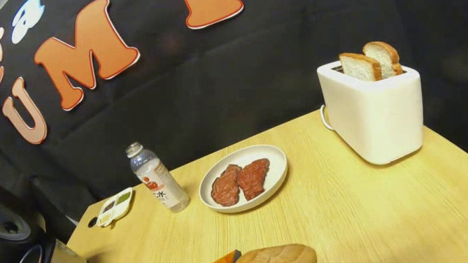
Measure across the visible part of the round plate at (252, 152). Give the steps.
Actual size ≈ 20.7 cm
Opposite edges: (202, 200), (286, 158)
Apparent size = √((286 − 202)² + (200 − 158)²) = 94 px
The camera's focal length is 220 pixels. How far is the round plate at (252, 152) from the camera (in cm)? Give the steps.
Distance from the camera = focal length × actual size ÷ apparent size = 220 × 20.7 ÷ 94 = 48.4 cm
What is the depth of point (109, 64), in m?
0.513
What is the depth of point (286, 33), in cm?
52.2
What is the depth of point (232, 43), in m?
0.531
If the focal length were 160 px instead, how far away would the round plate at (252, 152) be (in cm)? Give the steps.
Distance from the camera = focal length × actual size ÷ apparent size = 160 × 20.7 ÷ 94 = 35.2 cm
